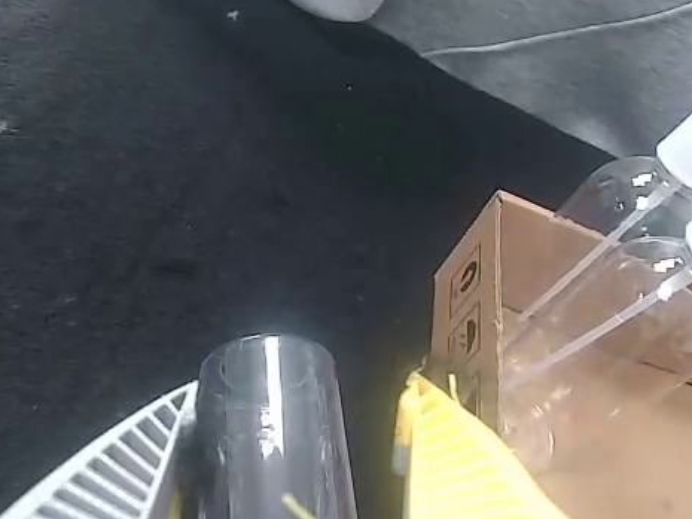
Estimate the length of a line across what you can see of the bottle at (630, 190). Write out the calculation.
True span ≈ 3.1 cm
Endpoints: (613, 163), (659, 235)
Apparent span = sqrt((659 - 613)^2 + (235 - 163)^2) = 85 px
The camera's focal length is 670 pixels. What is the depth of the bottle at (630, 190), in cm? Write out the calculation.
Depth = focal length * true span / apparent span = 670 * 3.1 / 85 = 24.4 cm
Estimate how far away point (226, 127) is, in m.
0.325
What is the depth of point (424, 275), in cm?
30.7
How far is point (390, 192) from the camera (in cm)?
33.7
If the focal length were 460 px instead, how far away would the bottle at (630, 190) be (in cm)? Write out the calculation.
Depth = focal length * true span / apparent span = 460 * 3.1 / 85 = 16.8 cm
